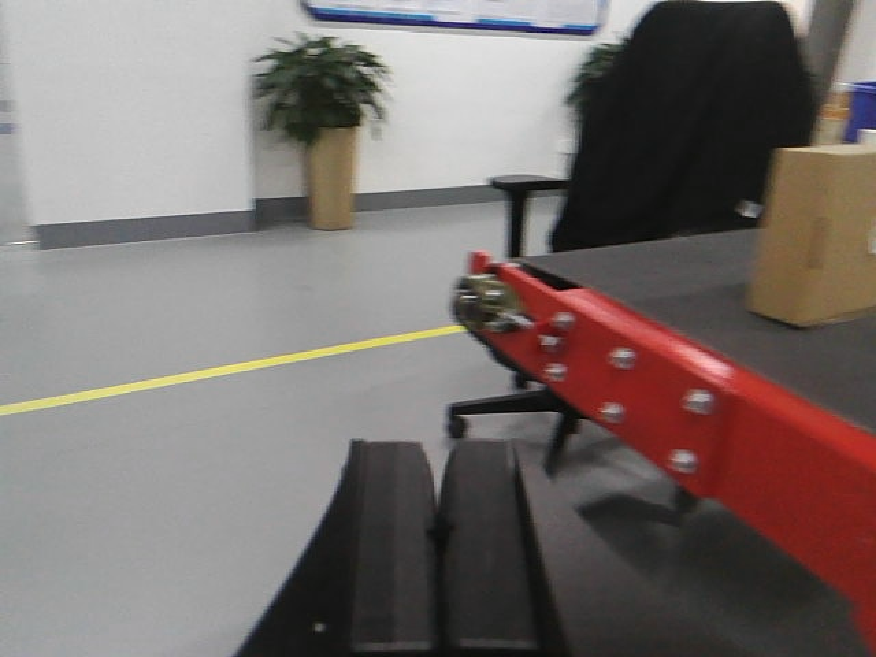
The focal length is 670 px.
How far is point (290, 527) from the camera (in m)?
1.479
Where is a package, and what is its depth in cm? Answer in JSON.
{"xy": [820, 233], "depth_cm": 69.9}
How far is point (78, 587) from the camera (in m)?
1.299
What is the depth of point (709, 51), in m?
1.533
